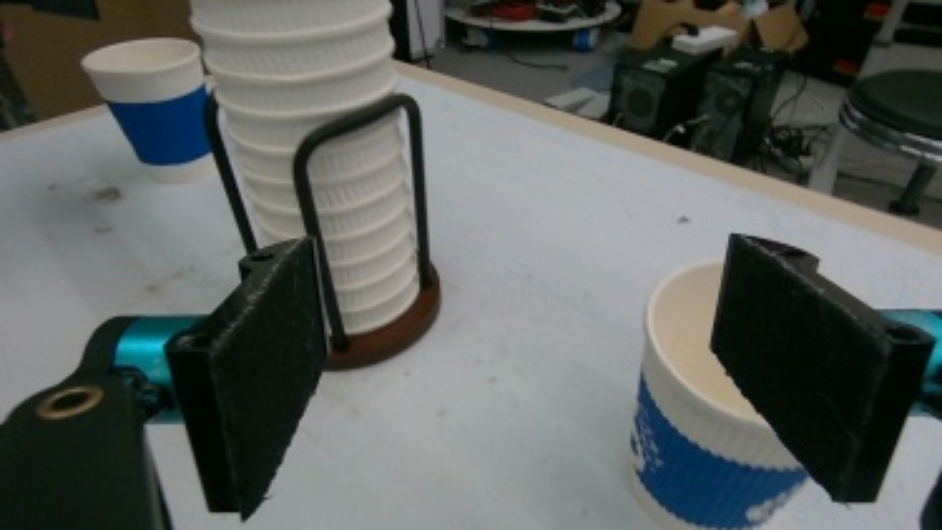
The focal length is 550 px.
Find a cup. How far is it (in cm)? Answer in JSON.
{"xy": [146, 71], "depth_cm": 38.2}
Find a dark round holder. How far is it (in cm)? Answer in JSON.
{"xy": [360, 350], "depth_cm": 28.2}
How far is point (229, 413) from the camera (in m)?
0.070
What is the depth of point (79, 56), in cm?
163.9
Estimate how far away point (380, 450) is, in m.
0.248
